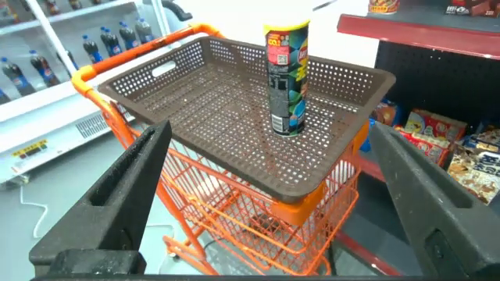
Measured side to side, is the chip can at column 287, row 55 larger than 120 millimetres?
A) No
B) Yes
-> A)
